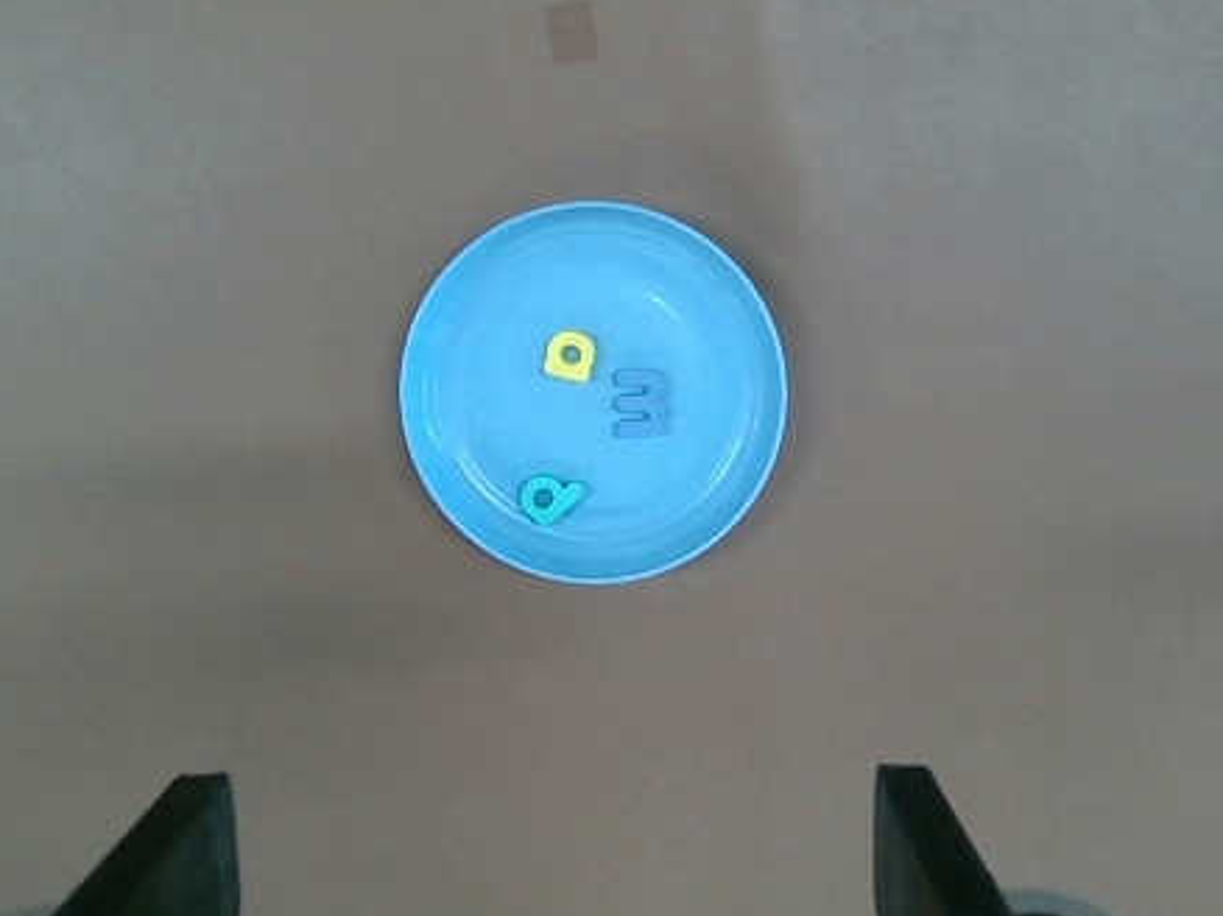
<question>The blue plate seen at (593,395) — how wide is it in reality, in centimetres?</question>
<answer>19.8 centimetres</answer>
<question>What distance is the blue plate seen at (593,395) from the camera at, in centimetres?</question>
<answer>57.4 centimetres</answer>
